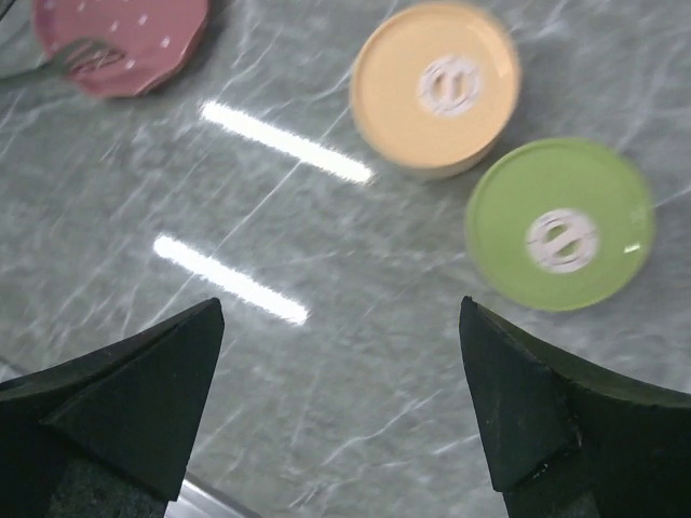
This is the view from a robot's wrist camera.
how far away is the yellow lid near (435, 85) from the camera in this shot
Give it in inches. ~12 inches
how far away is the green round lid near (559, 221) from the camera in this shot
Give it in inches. ~11 inches
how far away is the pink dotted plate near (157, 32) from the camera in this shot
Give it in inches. ~16 inches
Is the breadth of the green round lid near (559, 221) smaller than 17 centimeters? yes
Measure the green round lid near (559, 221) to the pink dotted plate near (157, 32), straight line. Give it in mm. ~402 millimeters
